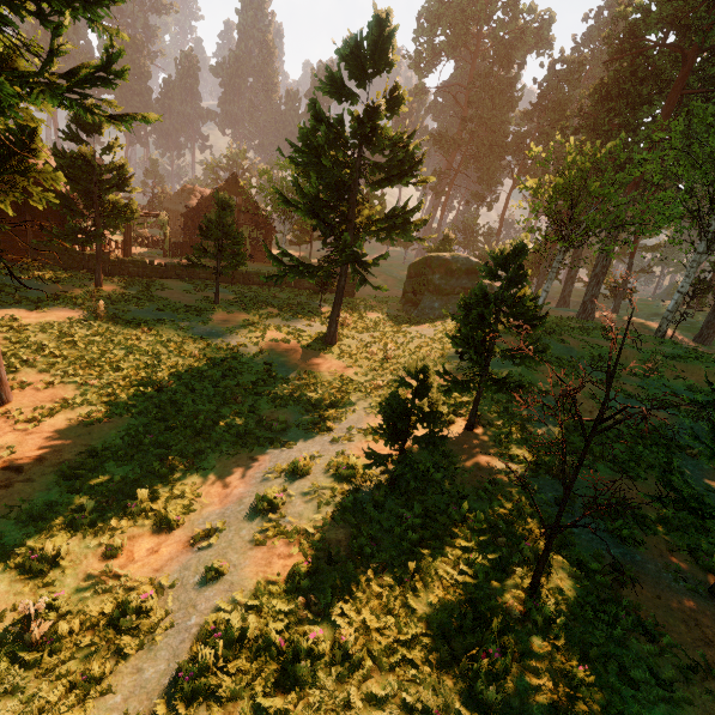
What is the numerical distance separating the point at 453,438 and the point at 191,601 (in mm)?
8311

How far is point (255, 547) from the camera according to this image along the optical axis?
7919 mm

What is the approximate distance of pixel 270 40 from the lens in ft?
254

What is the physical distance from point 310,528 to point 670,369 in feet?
70.5

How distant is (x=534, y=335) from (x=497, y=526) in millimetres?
15356

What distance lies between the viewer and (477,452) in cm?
1158

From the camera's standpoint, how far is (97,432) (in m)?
11.6

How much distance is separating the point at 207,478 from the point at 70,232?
48.7 ft

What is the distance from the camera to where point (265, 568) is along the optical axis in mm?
7432

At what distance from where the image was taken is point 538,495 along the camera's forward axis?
10.0 m

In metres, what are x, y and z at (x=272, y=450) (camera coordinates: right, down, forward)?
(-2.65, 2.90, 11.98)

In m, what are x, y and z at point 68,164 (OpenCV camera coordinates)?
(-14.12, -9.45, 18.47)

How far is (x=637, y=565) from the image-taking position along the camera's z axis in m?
8.34

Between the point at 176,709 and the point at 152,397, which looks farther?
the point at 152,397

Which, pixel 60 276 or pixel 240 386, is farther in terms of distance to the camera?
pixel 60 276

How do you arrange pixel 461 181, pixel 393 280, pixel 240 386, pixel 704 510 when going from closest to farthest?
1. pixel 704 510
2. pixel 240 386
3. pixel 393 280
4. pixel 461 181

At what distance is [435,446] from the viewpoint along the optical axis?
8.91 metres

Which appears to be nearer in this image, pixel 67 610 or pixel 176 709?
pixel 176 709

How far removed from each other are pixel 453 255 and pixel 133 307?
2054 centimetres

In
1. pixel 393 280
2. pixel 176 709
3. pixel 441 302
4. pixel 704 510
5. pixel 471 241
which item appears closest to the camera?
pixel 176 709

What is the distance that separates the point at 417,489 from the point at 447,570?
2.35 m

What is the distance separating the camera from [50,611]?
6.55 metres

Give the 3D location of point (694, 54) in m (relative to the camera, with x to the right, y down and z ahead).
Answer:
(24.42, -22.01, 27.61)
